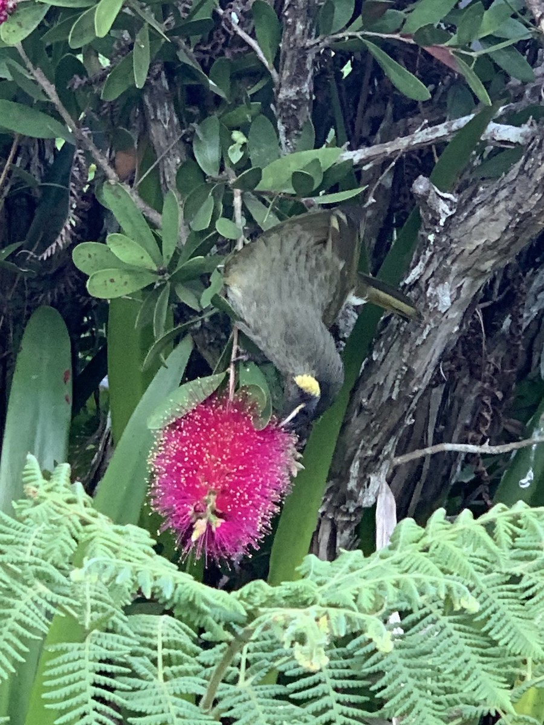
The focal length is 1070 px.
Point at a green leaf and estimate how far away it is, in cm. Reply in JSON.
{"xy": [138, 446], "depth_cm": 66.0}
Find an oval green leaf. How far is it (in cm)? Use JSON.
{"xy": [291, 164], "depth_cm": 64.3}
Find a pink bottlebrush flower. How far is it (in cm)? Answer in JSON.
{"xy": [220, 476], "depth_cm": 59.3}
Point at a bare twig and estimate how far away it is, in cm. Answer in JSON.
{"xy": [436, 138], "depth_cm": 68.5}
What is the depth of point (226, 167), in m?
0.682
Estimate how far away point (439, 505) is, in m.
0.746
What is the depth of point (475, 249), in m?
0.630
